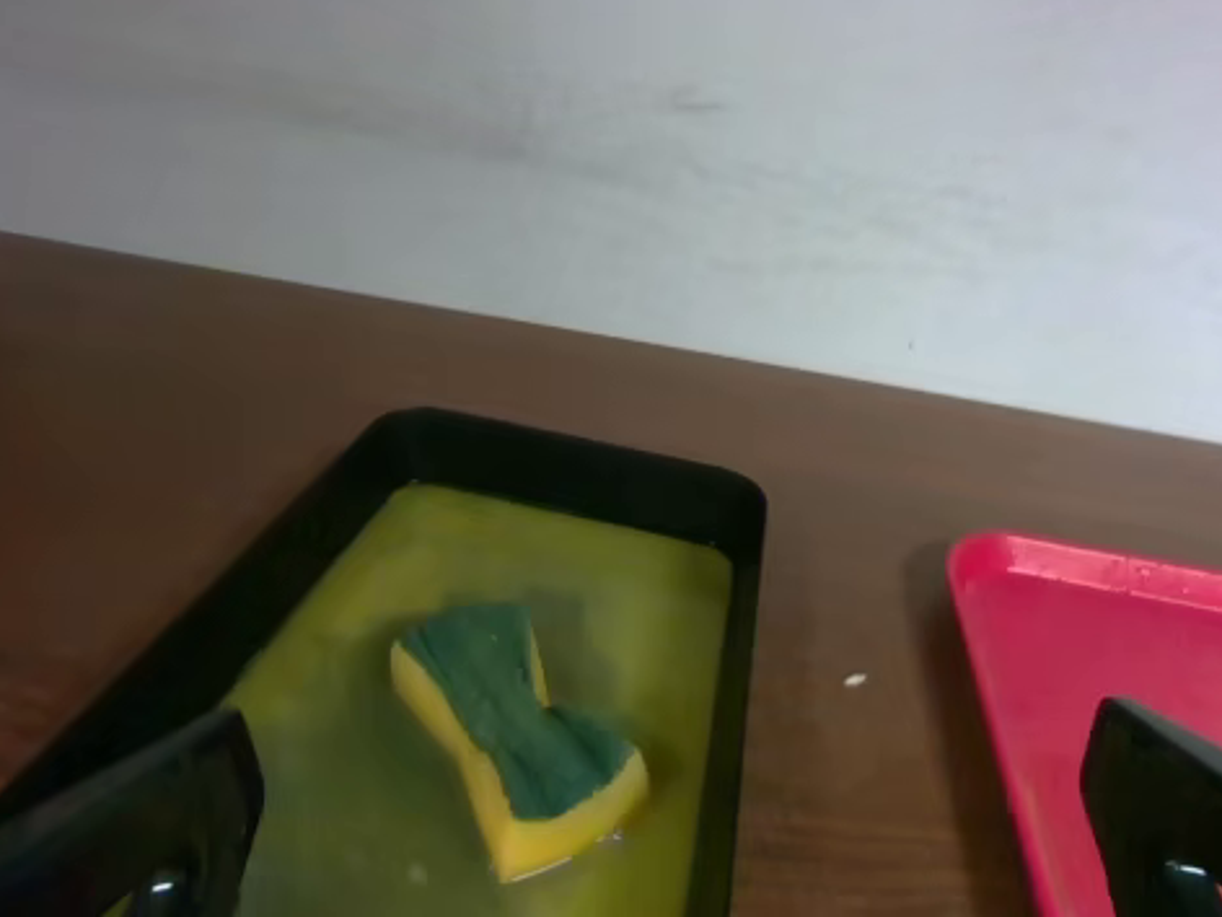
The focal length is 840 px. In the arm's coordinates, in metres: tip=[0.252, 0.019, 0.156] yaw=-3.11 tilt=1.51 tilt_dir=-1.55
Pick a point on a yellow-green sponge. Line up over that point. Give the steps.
Yellow-green sponge: at (552, 770)
Spot straight below the gripper: below the image
Error right in the image: about -0.017 m
Error up in the image: about 0.108 m
Image right, in the arm's axes = (cos(yaw), sin(yaw)) = (cos(-3.11), sin(-3.11)) = (-1.000, -0.032)
Image up, in the arm's axes = (-sin(yaw), cos(yaw)) = (0.032, -1.000)
Move = error right * image right + error up * image up = -0.017 * (-1.000, -0.032) + 0.108 * (0.032, -1.000) = (0.020, -0.107) m
New position = tip + move = (0.252, 0.019) + (0.020, -0.107) = (0.272, -0.088) m
Distance to move = sqrt(0.020^2 + (-0.107)^2) = 0.109 m
Lined up to begin with (within 0.02 m)? 0.109 >= 0.02, so no
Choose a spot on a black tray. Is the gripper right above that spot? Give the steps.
Black tray: at (671, 498)
Spot straight below the gripper: below the image
Error right in the image: about 0.021 m
Error up in the image: about 0.276 m
Image right, in the arm's axes = (cos(yaw), sin(yaw)) = (cos(-3.11), sin(-3.11)) = (-1.000, -0.032)
Image up, in the arm's axes = (-sin(yaw), cos(yaw)) = (0.032, -1.000)
Move = error right * image right + error up * image up = 0.021 * (-1.000, -0.032) + 0.276 * (0.032, -1.000) = (-0.012, -0.277) m
New position = tip + move = (0.252, 0.019) + (-0.012, -0.277) = (0.240, -0.258) m
Distance to move = sqrt((-0.012)^2 + (-0.277)^2) = 0.277 m
Lined up (within 0.02 m)? 0.277 >= 0.02, so no
